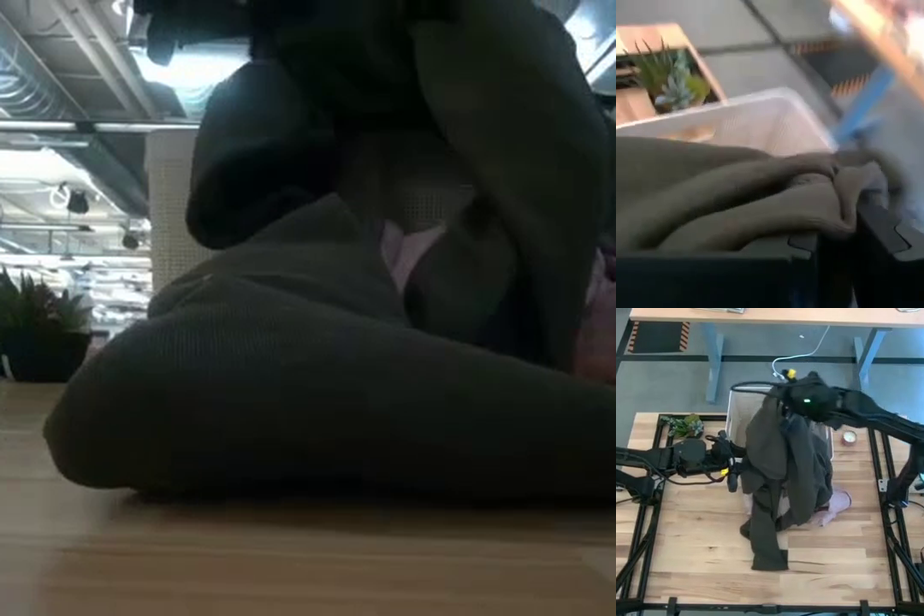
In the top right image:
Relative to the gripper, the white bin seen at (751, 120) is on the left.
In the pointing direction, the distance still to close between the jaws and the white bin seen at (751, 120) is 0.274 metres.
